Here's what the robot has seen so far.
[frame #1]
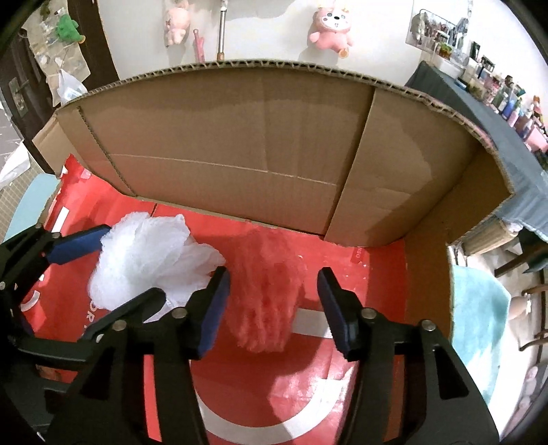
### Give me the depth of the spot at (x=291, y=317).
From where the picture was taken, the spot at (x=291, y=317) is about 14.8 cm away.

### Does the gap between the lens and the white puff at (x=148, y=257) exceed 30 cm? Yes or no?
No

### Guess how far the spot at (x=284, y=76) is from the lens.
From where the picture was taken, the spot at (x=284, y=76) is about 7.4 cm away.

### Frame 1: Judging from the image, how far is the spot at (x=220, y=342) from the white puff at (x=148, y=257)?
The 3D distance between the spot at (x=220, y=342) and the white puff at (x=148, y=257) comes to 8.6 cm.

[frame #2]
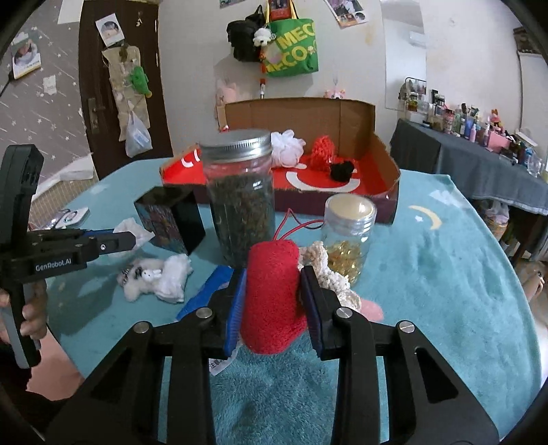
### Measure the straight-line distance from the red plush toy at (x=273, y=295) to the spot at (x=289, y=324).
The real-world distance between the red plush toy at (x=273, y=295) and the spot at (x=289, y=324) is approximately 1.8 cm.

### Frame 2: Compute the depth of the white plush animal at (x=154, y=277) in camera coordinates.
The white plush animal at (x=154, y=277) lies at roughly 18.0 cm from the camera.

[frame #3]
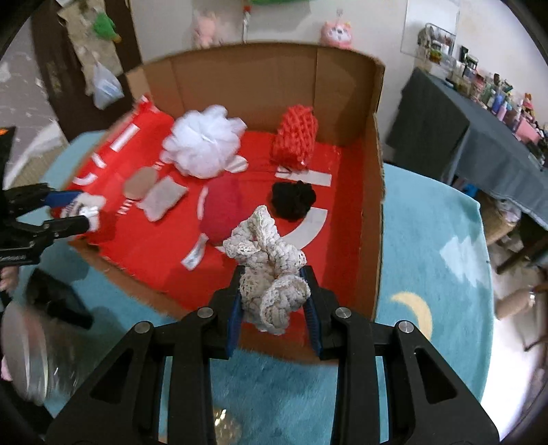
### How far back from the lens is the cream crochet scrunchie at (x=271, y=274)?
Seen from the camera, the cream crochet scrunchie at (x=271, y=274) lies at a depth of 10.9 cm.

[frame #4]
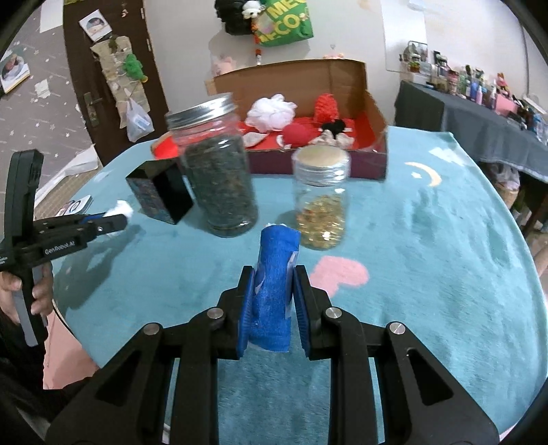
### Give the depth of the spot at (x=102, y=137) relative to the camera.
The depth at the spot at (x=102, y=137) is 100.1 cm.

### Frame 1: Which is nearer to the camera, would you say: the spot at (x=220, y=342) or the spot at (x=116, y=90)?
In the comparison between the spot at (x=220, y=342) and the spot at (x=116, y=90), the closer to the camera is the spot at (x=116, y=90).

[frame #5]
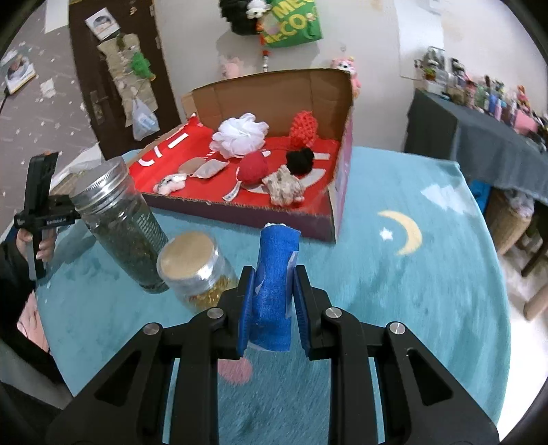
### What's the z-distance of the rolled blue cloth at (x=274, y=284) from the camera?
The z-distance from the camera to the rolled blue cloth at (x=274, y=284) is 11.0 cm.

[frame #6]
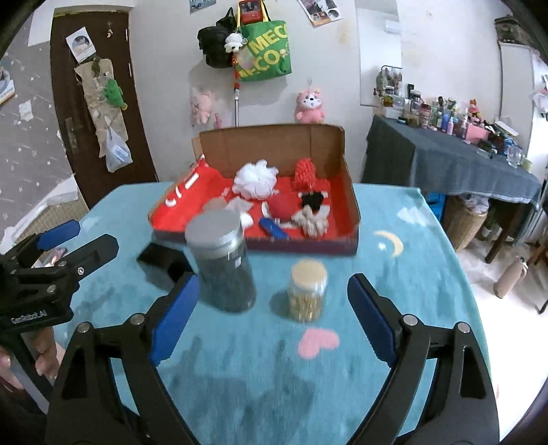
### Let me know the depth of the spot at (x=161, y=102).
The spot at (x=161, y=102) lies at roughly 135.6 cm from the camera.

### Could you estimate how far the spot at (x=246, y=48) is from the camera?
Seen from the camera, the spot at (x=246, y=48) lies at a depth of 90.0 cm.

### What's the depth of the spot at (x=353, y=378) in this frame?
The distance from the camera to the spot at (x=353, y=378) is 16.6 cm.

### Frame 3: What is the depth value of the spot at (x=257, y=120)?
The camera is separated from the spot at (x=257, y=120) by 28.3 cm.

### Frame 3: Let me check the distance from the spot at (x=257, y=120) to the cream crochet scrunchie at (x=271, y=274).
The actual distance between the spot at (x=257, y=120) and the cream crochet scrunchie at (x=271, y=274) is close to 24.5 cm.

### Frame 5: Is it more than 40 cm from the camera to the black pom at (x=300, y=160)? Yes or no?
No

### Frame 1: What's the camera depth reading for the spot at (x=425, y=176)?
Measured from the camera, the spot at (x=425, y=176) is 9.3 cm away.

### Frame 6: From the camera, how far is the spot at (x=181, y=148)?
The distance between the camera and the spot at (x=181, y=148) comes out to 158.8 cm.

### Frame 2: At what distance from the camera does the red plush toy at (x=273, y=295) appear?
Relative to the camera, the red plush toy at (x=273, y=295) sits at a depth of 10.5 cm.

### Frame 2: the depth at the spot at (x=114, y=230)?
The distance from the camera to the spot at (x=114, y=230) is 17.3 cm.

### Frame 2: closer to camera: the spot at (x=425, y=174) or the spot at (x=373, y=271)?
Looking at the spot at (x=425, y=174) and the spot at (x=373, y=271), what sits nearer the lens is the spot at (x=373, y=271).

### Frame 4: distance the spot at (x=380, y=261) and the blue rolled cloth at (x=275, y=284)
A straight line from the spot at (x=380, y=261) to the blue rolled cloth at (x=275, y=284) would be 9.8 cm long.

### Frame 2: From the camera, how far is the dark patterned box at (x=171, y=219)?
By my estimate, the dark patterned box at (x=171, y=219) is 20.1 cm from the camera.

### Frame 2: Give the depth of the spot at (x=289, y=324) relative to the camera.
The spot at (x=289, y=324) appears at a camera distance of 9.8 cm.

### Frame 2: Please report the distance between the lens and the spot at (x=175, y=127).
Measured from the camera, the spot at (x=175, y=127) is 161.0 cm away.

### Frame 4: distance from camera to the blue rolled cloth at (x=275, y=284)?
The camera sees the blue rolled cloth at (x=275, y=284) at a depth of 11.0 cm.

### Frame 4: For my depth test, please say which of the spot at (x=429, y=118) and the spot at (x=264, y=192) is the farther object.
Of the pair the spot at (x=429, y=118) and the spot at (x=264, y=192), the one farther out is the spot at (x=429, y=118).

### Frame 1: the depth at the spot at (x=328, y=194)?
Looking through the camera, the spot at (x=328, y=194) is about 13.0 cm away.

